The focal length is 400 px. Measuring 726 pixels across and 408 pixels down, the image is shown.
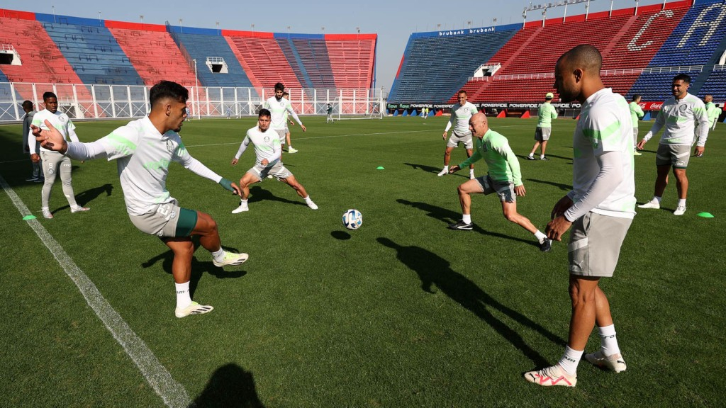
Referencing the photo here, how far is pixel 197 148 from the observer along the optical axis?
16812mm

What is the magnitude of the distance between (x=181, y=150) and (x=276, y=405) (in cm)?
261

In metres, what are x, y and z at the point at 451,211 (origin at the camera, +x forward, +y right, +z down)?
(7.82, 1.72, 0.14)

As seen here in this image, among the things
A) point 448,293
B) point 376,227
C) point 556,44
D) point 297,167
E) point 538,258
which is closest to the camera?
point 448,293

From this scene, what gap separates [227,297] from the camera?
4.37 m

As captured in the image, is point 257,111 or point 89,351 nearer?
point 89,351

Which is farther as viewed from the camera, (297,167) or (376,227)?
(297,167)

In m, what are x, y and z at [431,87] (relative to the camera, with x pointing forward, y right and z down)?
(60.88, 10.31, -17.57)

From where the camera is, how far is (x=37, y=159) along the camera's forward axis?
24.7 feet

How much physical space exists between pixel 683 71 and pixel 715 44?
5.63m

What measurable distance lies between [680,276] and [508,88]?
51908 millimetres

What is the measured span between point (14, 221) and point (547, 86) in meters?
50.9

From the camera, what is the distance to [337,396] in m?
2.93

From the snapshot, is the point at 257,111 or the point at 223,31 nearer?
the point at 257,111

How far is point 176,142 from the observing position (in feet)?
12.9

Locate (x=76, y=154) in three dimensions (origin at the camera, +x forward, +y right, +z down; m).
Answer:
(3.08, -2.18, -0.38)

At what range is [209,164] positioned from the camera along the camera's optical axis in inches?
513

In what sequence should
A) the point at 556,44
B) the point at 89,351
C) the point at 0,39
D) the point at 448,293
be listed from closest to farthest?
the point at 89,351 → the point at 448,293 → the point at 0,39 → the point at 556,44

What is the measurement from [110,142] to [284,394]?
97.2 inches

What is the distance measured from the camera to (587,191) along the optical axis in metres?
2.61

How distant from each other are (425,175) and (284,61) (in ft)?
192

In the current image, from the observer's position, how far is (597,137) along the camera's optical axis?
2.56m

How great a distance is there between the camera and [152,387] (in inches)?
119
